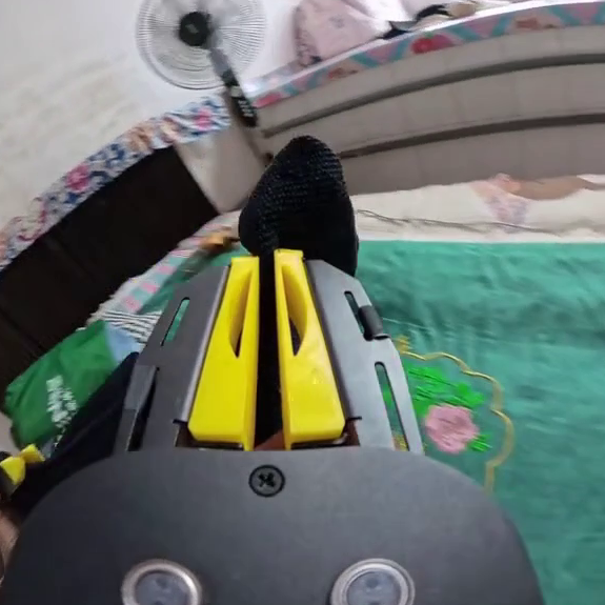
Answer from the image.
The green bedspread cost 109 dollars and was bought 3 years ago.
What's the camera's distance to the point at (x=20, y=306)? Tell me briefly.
In this image, the depth of the point at (x=20, y=306) is roughly 0.741 m.
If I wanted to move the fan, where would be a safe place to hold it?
By its pole, switched off
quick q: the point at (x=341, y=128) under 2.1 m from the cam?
Yes
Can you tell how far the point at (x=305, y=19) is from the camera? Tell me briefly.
Seen from the camera, the point at (x=305, y=19) lies at a depth of 1.404 m.
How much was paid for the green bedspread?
109 dollars
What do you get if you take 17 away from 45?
Taking 17 away from 45 leaves 28.
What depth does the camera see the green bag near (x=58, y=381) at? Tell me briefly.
The estimated depth of the green bag near (x=58, y=381) from the camera is 0.570 m.
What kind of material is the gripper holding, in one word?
Fabric
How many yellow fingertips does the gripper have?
It has two yellow fingertips.
